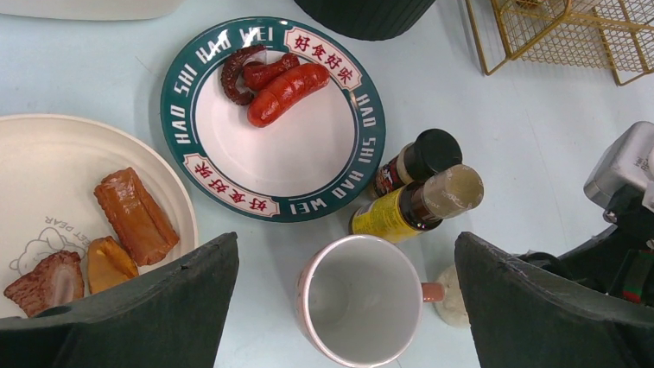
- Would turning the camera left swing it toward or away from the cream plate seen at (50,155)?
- toward
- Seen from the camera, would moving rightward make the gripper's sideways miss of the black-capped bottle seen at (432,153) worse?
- no
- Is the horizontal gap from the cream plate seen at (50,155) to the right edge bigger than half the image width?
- yes
